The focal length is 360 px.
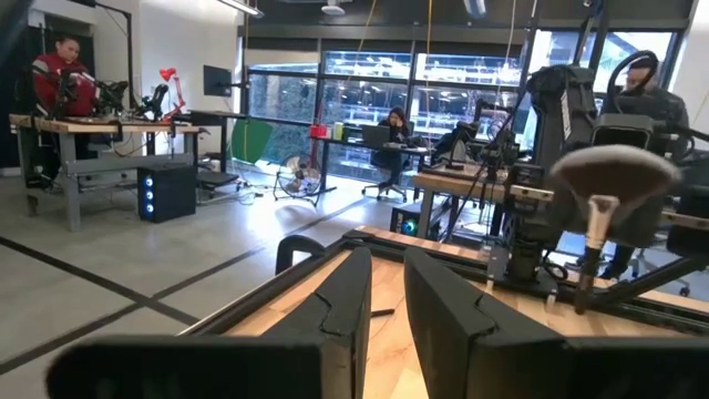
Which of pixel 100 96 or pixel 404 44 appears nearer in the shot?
pixel 100 96

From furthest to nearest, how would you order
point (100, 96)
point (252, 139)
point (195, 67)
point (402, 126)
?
point (252, 139) → point (195, 67) → point (402, 126) → point (100, 96)

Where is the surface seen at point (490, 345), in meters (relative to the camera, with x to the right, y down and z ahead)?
(0.020, 0.022, 0.055)

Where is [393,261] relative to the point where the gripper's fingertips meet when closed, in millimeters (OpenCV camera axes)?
(69, 106, 663)

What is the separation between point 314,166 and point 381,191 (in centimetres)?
94.5

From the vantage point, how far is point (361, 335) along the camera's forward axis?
0.070 m

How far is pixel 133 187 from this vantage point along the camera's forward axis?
3747 mm

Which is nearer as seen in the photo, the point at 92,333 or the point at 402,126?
the point at 92,333

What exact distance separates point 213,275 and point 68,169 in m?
1.630

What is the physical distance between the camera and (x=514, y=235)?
2.209 ft

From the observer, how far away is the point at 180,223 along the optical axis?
11.087 feet

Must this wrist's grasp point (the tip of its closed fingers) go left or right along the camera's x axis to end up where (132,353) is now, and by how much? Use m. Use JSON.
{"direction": "left", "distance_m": 0.032}

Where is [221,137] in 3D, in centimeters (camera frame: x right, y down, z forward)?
(-179.0, -85.6, 471.5)

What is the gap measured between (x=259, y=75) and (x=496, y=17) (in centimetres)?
341.0

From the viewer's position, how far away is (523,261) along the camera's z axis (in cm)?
67.9

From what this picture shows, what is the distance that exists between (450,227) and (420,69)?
2.598 meters

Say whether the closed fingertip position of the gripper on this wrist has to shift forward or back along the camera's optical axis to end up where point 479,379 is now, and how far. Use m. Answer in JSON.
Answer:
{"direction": "back", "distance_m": 0.052}

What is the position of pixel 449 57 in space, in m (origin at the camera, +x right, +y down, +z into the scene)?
(1.131, -1.785, 4.373)

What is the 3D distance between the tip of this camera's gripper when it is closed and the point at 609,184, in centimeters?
29.1

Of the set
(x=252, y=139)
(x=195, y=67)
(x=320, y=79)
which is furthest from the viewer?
(x=252, y=139)

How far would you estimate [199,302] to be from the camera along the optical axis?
2.098 m

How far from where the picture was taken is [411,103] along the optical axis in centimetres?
464.6

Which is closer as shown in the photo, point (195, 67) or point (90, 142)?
point (90, 142)

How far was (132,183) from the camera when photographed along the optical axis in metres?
3.803

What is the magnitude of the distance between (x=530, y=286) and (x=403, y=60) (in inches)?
175.39

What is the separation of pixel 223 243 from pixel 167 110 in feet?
5.592

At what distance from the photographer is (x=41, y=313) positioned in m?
1.828
